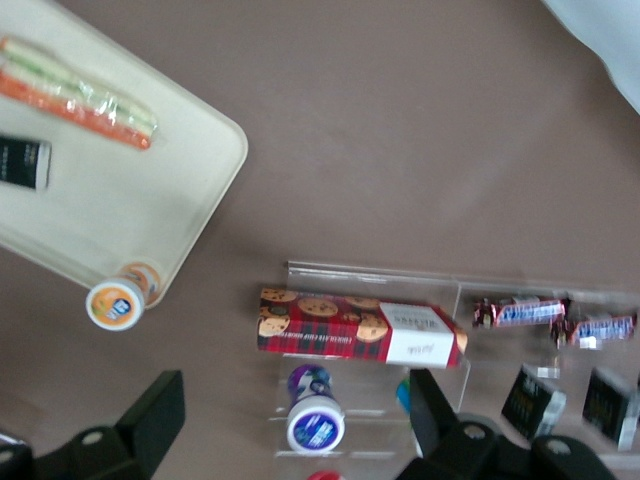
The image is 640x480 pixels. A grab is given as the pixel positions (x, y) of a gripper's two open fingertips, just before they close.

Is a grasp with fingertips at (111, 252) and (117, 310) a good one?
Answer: No

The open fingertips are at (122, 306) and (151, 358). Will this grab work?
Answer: No

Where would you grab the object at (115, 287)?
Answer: [[96, 273], [149, 320]]

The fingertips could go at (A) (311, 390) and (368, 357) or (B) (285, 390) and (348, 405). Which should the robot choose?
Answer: B

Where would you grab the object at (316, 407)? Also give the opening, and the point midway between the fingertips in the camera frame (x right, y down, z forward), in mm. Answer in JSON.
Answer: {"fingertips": [[275, 418], [350, 403]], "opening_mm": 79, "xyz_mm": [-12, 177, 399]}

